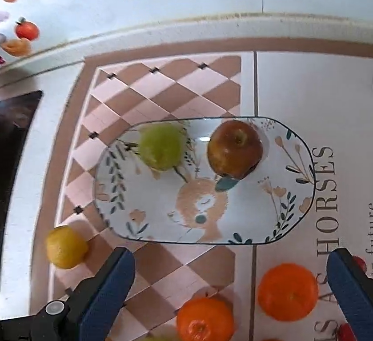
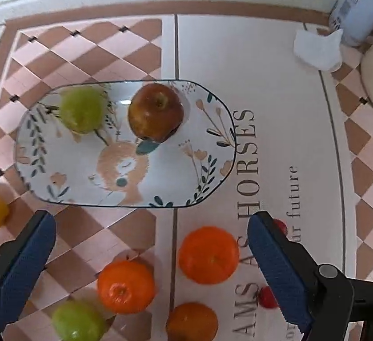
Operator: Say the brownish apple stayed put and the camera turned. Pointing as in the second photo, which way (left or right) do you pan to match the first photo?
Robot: left
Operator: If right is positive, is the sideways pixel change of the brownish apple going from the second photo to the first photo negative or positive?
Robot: positive
